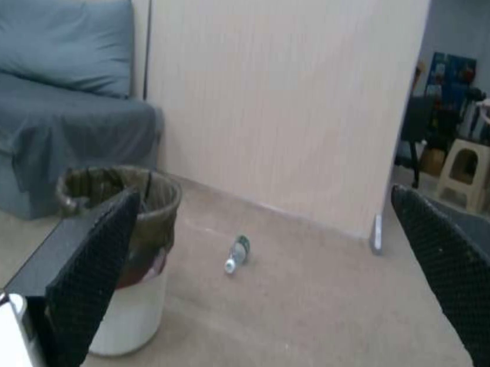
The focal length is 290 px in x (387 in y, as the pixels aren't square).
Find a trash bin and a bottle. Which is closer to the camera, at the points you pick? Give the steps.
Trash bin: pixel (132, 318), depth ≈ 60.1 cm
Bottle: pixel (240, 248), depth ≈ 104.4 cm
Comparison: 60.1 < 104.4
Closer: trash bin
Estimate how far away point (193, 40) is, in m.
1.55
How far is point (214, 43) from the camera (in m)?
1.52
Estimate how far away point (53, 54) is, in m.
1.44
